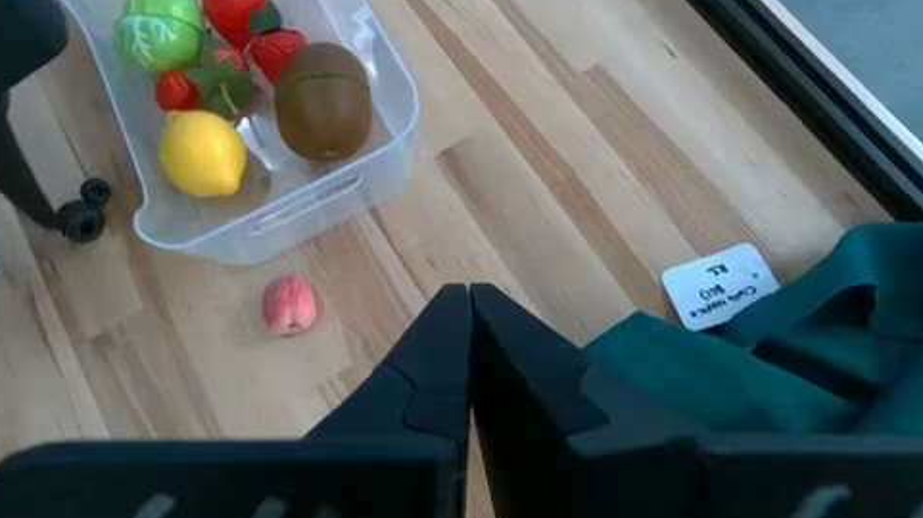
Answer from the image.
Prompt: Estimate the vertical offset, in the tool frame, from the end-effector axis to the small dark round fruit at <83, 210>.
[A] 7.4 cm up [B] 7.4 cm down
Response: [B] 7.4 cm down

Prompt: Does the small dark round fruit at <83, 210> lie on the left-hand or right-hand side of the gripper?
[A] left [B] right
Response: [A] left

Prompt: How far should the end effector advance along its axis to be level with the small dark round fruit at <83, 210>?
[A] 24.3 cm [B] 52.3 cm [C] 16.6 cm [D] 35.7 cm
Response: [A] 24.3 cm

